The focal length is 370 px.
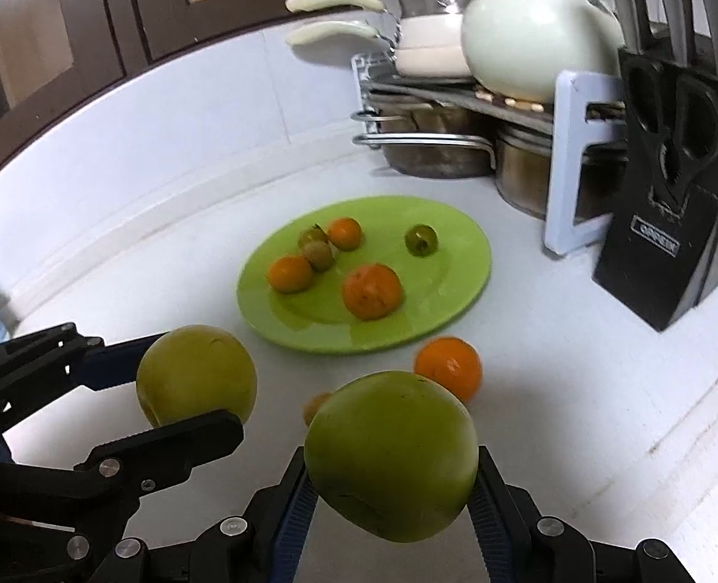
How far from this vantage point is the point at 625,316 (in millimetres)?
241

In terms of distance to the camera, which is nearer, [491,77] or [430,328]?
[430,328]

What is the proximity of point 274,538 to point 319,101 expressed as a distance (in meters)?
0.60

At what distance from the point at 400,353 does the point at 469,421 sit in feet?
0.53

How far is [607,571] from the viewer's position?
0.158ft

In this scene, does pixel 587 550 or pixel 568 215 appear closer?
pixel 587 550

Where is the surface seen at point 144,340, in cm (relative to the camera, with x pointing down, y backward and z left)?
(1.7, -14.1, 9.3)

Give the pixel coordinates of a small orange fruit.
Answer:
(316, 407)

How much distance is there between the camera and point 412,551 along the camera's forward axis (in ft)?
0.50

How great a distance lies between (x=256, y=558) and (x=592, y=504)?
0.18 metres

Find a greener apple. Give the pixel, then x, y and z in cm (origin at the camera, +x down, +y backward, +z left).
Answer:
(392, 456), at (3.8, -8.0, -0.7)

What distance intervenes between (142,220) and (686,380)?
0.69m

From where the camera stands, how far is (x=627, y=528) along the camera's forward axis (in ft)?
0.42

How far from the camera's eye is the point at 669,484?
137 millimetres

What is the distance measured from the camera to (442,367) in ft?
0.65

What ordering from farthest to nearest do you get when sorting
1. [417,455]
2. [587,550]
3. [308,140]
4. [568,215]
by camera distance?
[308,140], [568,215], [417,455], [587,550]

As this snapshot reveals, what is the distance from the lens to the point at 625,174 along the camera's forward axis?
8.60 inches

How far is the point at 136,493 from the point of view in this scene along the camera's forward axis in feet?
0.28

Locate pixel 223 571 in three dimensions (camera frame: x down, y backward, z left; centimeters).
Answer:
(5.3, -5.5, 2.9)
